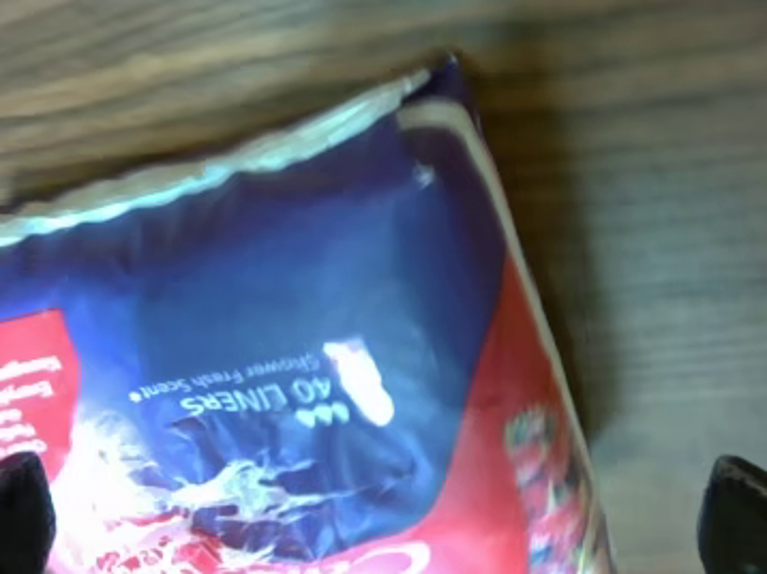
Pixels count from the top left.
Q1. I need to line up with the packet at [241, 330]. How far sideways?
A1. 21mm left, more or less.

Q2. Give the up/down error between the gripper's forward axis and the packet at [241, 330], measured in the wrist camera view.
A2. Go 12mm up.

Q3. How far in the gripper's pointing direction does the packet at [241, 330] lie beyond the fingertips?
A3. Still 24mm.

